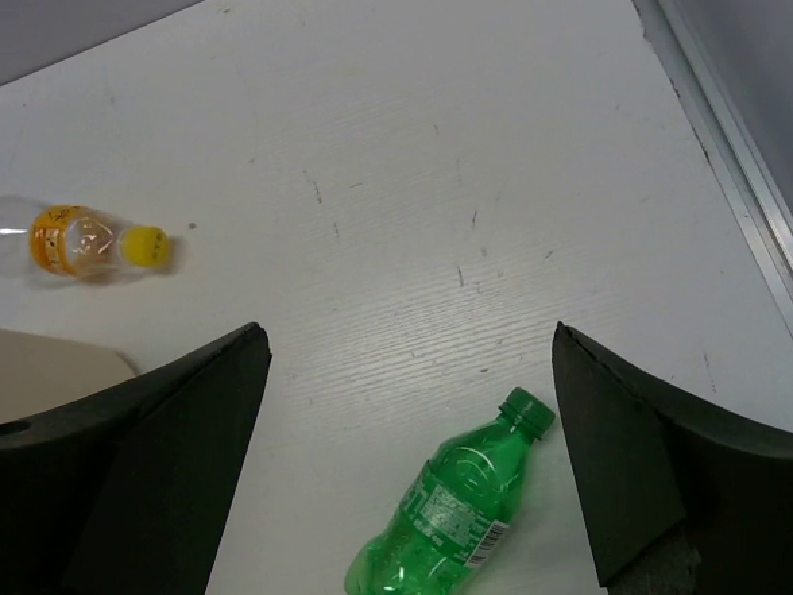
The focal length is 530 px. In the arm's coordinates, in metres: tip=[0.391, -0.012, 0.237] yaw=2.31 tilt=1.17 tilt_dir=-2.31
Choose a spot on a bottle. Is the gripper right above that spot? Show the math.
Bottle: pixel (456, 510)
Where the gripper would land: (494, 390)
Offset right in the picture ≈ -0.017 m
Offset up in the picture ≈ -0.069 m
Picture right, in the arm's axes = (cos(yaw), sin(yaw)) = (cos(2.31), sin(2.31)) = (-0.674, 0.739)
Picture up, in the arm's axes = (-sin(yaw), cos(yaw)) = (-0.739, -0.674)
Move = offset right · picture right + offset up · picture up = -0.017 · (-0.674, 0.739) + (-0.069) · (-0.739, -0.674) = (0.062, 0.034) m
New position = tip + move = (0.391, -0.012) + (0.062, 0.034) = (0.453, 0.022) m
Distance to move = √(0.062² + 0.034²) = 0.071 m
Lined up (within 0.02 m)? 0.071 ≥ 0.02, so no
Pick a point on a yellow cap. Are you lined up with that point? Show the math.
Yellow cap: pixel (144, 247)
Where the gripper would land: (494, 390)
Offset right in the picture ≈ -0.255 m
Offset up in the picture ≈ 0.104 m
Picture right, in the arm's axes = (cos(yaw), sin(yaw)) = (cos(2.31), sin(2.31)) = (-0.674, 0.739)
Picture up, in the arm's axes = (-sin(yaw), cos(yaw)) = (-0.739, -0.674)
Move = offset right · picture right + offset up · picture up = -0.255 · (-0.674, 0.739) + 0.104 · (-0.739, -0.674) = (0.095, -0.259) m
New position = tip + move = (0.391, -0.012) + (0.095, -0.259) = (0.486, -0.271) m
Distance to move = √(0.095² + (-0.259)²) = 0.276 m
Lined up (within 0.02 m)? 0.276 ≥ 0.02, so no
